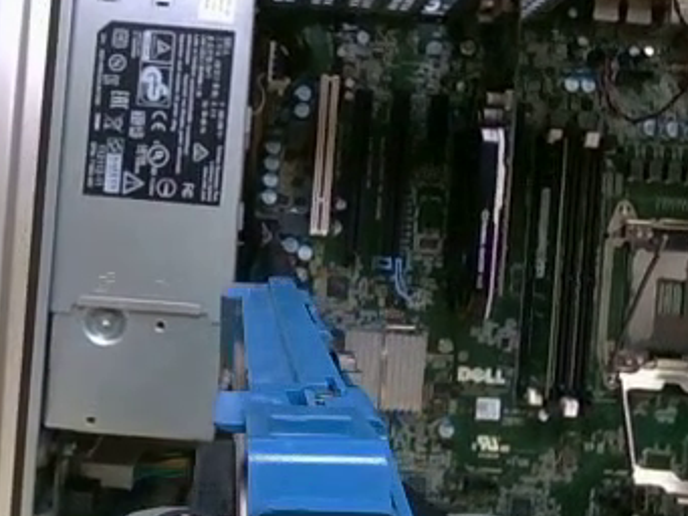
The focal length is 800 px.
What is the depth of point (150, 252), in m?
0.292
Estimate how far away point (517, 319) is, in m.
0.439
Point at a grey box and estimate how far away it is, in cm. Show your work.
Position in the image: (158, 71)
Endpoints: (62, 126), (243, 139)
Size in the image = sqrt((243 - 62)^2 + (139 - 126)^2) = 181 px
True size: about 6.6 cm
Distance = focal length * true size / size in the image = 800 * 6.6 / 181 = 29.2 cm
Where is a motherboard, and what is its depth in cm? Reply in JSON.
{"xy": [557, 224], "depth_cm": 43.4}
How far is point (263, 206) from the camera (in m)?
0.434
